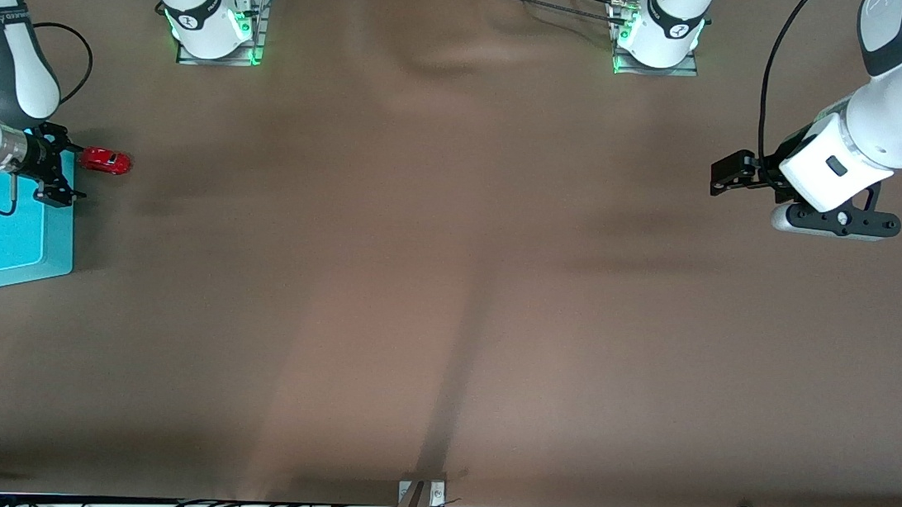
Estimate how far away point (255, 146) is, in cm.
118.0
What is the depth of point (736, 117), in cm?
120.4
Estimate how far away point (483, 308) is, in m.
1.07
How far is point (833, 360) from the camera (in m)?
1.04
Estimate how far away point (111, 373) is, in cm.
102.8
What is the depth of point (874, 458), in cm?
98.0
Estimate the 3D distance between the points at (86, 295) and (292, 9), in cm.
79.3
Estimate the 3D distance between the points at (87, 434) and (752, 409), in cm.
123.5
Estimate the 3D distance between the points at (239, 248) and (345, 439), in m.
0.44
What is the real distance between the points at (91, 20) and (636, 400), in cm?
148.7
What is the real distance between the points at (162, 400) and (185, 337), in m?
0.12
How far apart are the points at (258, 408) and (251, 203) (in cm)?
42.1
